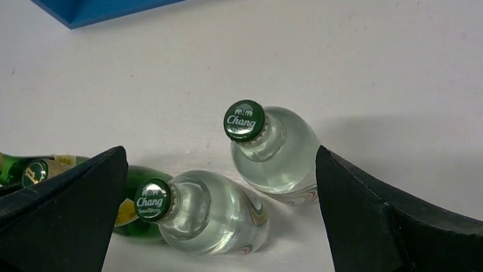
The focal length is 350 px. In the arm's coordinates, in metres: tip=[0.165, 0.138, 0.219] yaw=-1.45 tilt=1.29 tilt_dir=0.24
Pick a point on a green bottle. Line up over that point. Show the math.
Green bottle: pixel (42, 169)
Where the gripper would land: (317, 214)
Error right in the image ~ -0.146 m
Error up in the image ~ 0.015 m
Image right, in the arm's axes = (cos(yaw), sin(yaw)) = (cos(-1.45), sin(-1.45)) = (0.121, -0.993)
Image up, in the arm's axes = (-sin(yaw), cos(yaw)) = (0.993, 0.121)
Move = error right * image right + error up * image up = -0.146 * (0.121, -0.993) + 0.015 * (0.993, 0.121) = (-0.003, 0.147) m
Target = tip + move = (0.165, 0.138) + (-0.003, 0.147) = (0.162, 0.285) m
Length of the move = sqrt((-0.003)**2 + 0.147**2) = 0.147 m
Already lined up (within 0.02 m)? 0.147 >= 0.02, so no
